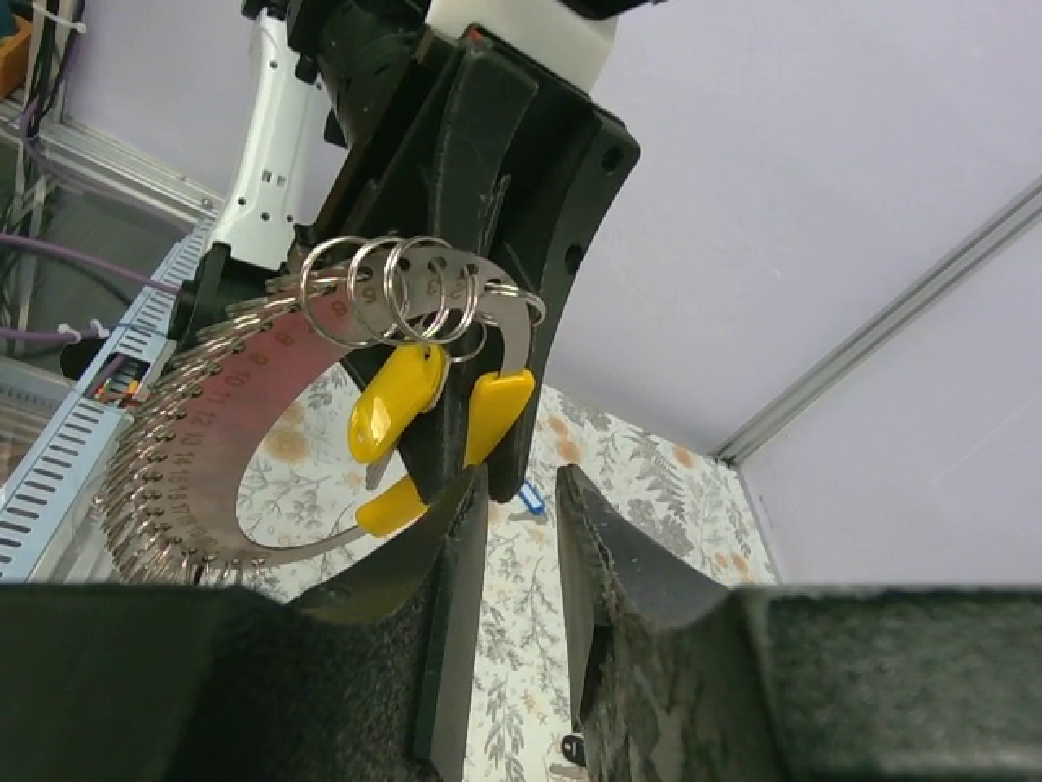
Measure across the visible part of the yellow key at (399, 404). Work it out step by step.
Real size ≈ 1.6 cm
Opposite edges: (371, 383), (415, 416)
Size in pixels = √((415 − 371)² + (416 − 383)²) = 55 px
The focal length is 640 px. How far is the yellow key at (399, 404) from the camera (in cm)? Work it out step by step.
Depth = focal length × real size / size in pixels = 640 × 1.6 / 55 = 18.6 cm
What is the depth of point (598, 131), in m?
0.191
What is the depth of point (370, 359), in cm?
19.8
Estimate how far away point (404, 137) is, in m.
0.179
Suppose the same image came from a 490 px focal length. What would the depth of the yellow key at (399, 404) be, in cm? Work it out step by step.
Depth = focal length × real size / size in pixels = 490 × 1.6 / 55 = 14.3 cm
